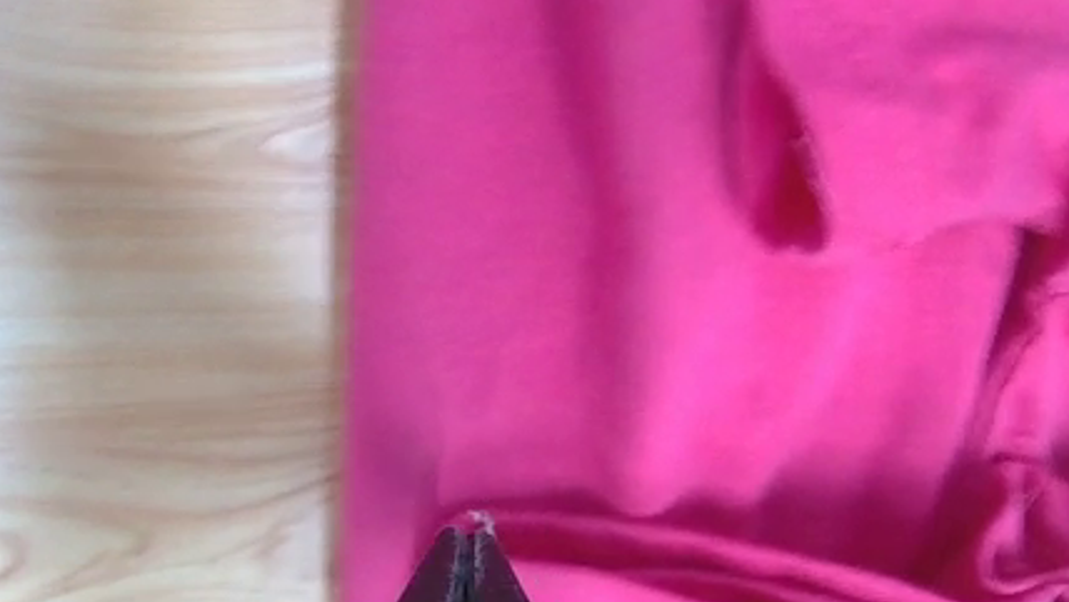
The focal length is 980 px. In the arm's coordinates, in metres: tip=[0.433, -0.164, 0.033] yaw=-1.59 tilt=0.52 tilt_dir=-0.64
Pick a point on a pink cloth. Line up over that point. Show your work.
Pink cloth: pixel (800, 261)
Spot straight below the gripper: (438, 522)
Offset right in the picture ≈ 0.056 m
Offset up in the picture ≈ 0.041 m
Picture right, in the arm's axes = (cos(yaw), sin(yaw)) = (cos(-1.59), sin(-1.59)) = (-0.019, -1.000)
Picture up, in the arm's axes = (-sin(yaw), cos(yaw)) = (1.000, -0.019)
Move = offset right × picture right + offset up × picture up = 0.056 × (-0.019, -1.000) + 0.041 × (1.000, -0.019) = (0.040, -0.057) m
Goal = tip + move = (0.433, -0.164) + (0.040, -0.057) = (0.473, -0.221) m
Length of the move = √(0.040² + (-0.057)²) = 0.070 m
Lined up before moving (within 0.02 m)? 0.070 ≥ 0.02, so no
